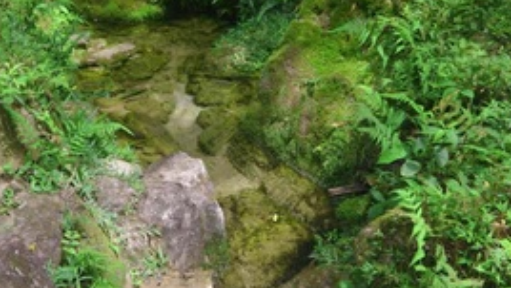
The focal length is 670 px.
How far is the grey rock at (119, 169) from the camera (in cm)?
415.2
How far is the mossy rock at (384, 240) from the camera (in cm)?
292.6
